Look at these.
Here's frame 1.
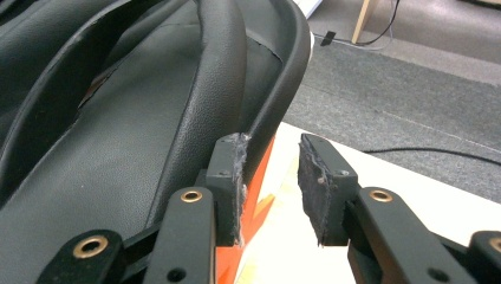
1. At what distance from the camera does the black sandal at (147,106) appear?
16 centimetres
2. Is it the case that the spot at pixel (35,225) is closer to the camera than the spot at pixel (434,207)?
Yes
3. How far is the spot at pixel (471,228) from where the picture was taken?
28 centimetres
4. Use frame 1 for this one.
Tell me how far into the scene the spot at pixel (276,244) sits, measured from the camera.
28 centimetres
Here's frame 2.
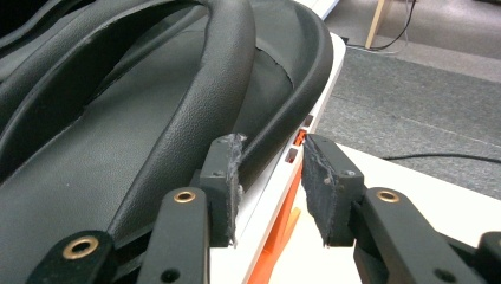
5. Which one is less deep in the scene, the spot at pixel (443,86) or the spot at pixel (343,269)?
The spot at pixel (343,269)
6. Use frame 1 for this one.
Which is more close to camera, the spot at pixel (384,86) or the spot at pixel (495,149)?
The spot at pixel (495,149)
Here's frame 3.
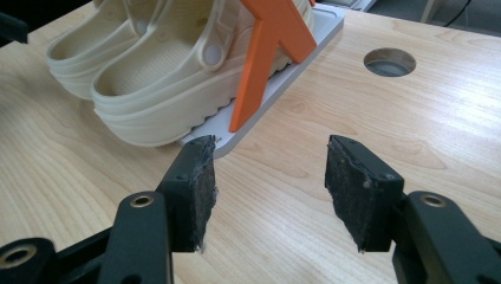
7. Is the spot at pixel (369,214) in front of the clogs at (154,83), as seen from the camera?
Yes
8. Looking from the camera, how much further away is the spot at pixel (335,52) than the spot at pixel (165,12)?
5 centimetres
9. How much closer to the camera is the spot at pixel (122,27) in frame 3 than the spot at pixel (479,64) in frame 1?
103 centimetres
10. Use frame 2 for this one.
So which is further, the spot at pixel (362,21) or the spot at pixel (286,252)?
The spot at pixel (362,21)
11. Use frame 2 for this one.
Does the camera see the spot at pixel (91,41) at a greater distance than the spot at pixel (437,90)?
No
